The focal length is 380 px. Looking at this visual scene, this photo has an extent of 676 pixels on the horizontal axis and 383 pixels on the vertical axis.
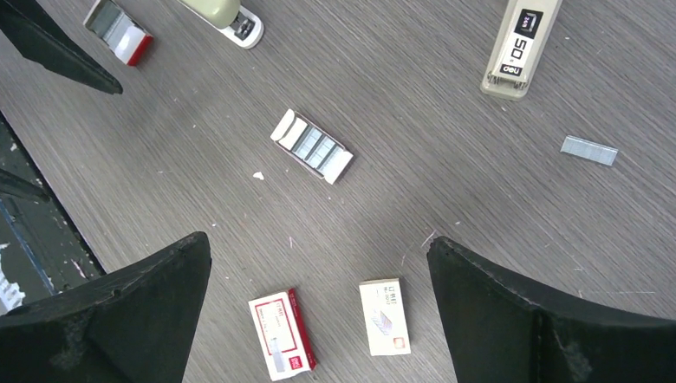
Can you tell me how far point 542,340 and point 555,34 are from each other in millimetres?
275

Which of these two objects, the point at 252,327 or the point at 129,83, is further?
the point at 129,83

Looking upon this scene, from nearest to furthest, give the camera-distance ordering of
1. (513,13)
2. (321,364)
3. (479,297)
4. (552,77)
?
(479,297) → (513,13) → (552,77) → (321,364)

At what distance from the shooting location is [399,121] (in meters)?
0.302

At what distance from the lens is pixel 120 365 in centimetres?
8.2

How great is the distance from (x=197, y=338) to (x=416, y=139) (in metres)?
0.266

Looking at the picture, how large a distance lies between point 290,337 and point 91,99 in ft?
1.045

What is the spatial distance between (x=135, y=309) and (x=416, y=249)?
0.234 m

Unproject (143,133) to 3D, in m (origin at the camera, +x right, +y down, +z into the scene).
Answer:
(-0.193, -0.057, 0.364)

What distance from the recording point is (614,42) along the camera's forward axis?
267mm

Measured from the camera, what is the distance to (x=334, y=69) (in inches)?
12.49

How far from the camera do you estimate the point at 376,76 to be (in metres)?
0.308

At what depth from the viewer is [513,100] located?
277 mm

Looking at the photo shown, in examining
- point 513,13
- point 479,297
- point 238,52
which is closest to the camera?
point 479,297

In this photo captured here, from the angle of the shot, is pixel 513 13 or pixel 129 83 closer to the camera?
pixel 513 13

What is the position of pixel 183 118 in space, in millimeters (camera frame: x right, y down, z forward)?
(-148, -70, 353)

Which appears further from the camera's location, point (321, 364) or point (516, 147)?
point (321, 364)

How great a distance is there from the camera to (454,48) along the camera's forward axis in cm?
29.4

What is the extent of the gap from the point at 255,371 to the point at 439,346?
0.161 meters

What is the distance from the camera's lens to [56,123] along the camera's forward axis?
1.290 feet

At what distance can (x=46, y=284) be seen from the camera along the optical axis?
1.264ft

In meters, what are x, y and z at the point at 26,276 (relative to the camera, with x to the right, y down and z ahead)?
(-0.340, 0.093, 0.392)

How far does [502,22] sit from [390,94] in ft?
0.317
